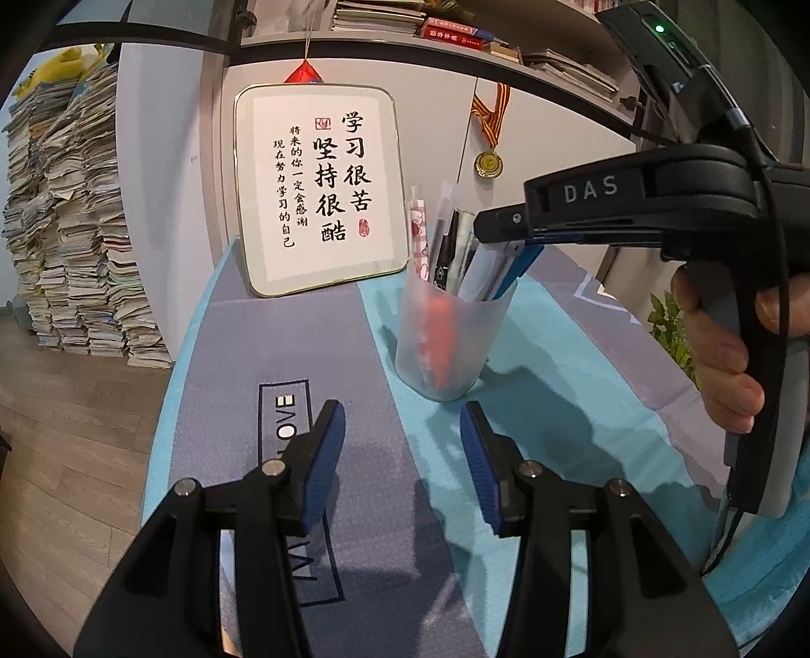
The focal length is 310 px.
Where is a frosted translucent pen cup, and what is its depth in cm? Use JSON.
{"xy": [445, 336], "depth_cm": 19.5}
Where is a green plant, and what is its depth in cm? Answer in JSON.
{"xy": [671, 332], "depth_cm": 47.3}
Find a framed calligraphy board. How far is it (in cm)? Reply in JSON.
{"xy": [316, 152], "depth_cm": 28.5}
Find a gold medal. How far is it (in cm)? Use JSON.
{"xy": [487, 163], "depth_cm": 59.1}
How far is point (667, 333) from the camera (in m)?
0.477
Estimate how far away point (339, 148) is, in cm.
29.7
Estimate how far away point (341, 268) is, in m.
0.333
